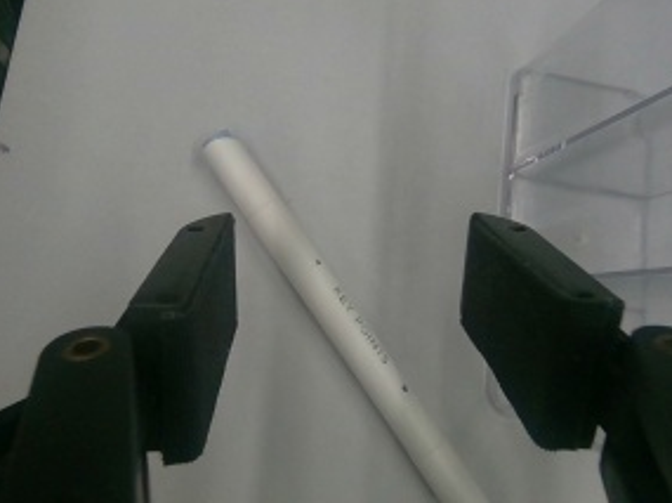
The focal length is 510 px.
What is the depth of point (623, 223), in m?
0.19
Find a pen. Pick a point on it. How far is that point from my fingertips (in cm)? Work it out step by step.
Where the fingertips would meet: at (337, 249), depth ~ 11.2 cm
Pen: at (317, 279), depth ~ 16.2 cm
Forward = object depth - fingertip depth = 16.2 - 11.2 = 5.0 cm
Right of the fingertips ~ -0.2 cm
Down from the fingertips ~ 1.3 cm
Distance = sqrt(forward**2 + right**2 + down**2) = sqrt(5.0**2 + (-0.2)**2 + 1.3**2) = 5.2 cm
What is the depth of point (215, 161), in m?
0.17
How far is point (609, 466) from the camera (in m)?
0.07
